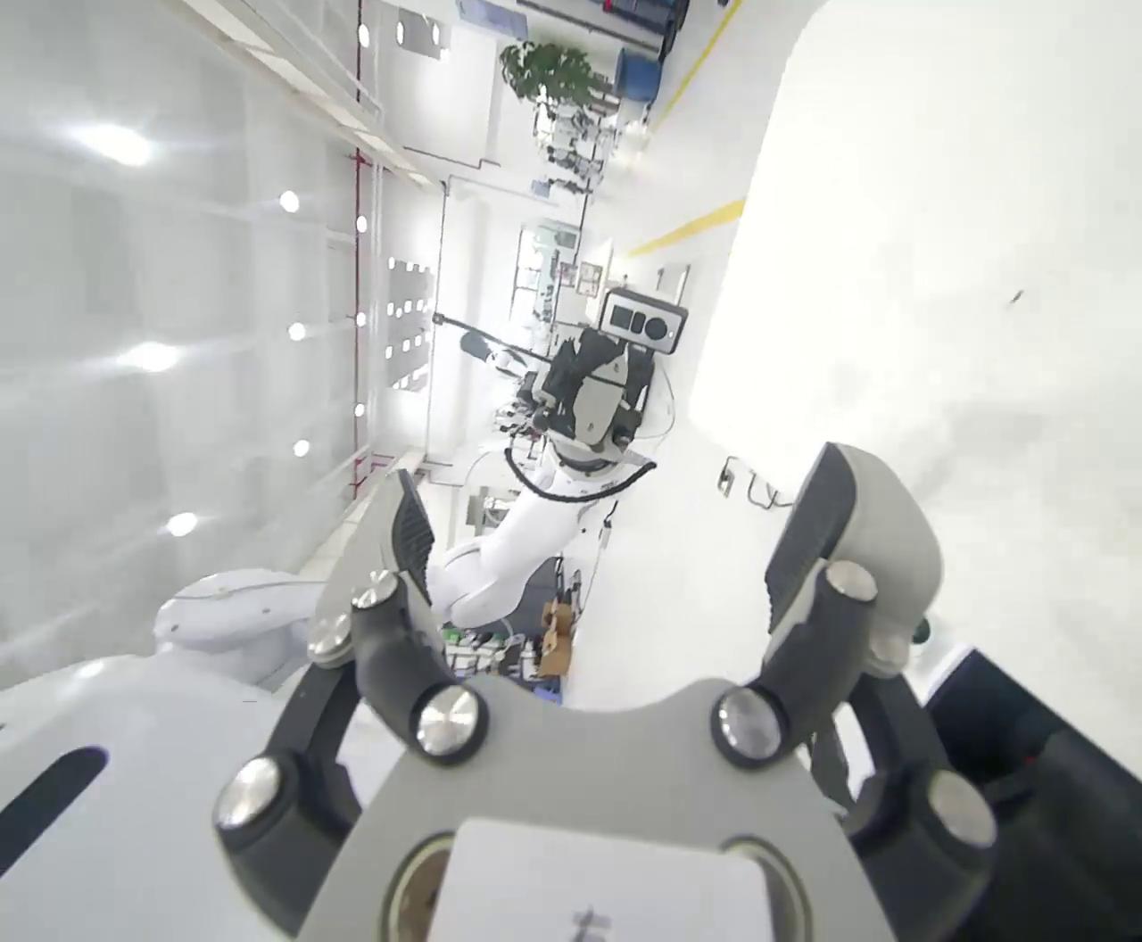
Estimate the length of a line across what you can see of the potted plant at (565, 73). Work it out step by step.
Real size ≈ 112.1 cm
Endpoints: (501, 67), (604, 78)
Apparent size = √((604 - 501)² + (78 - 67)²) = 104 px
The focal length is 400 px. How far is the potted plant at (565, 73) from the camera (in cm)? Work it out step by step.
Distance from the camera = focal length × real size / apparent size = 400 × 112.1 / 104 = 431.2 cm
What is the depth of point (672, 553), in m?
2.363
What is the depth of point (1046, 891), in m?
0.408
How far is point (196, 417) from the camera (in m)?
4.407
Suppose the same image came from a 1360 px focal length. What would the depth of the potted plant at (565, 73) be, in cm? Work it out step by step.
Distance from the camera = focal length × real size / apparent size = 1360 × 112.1 / 104 = 1465.9 cm
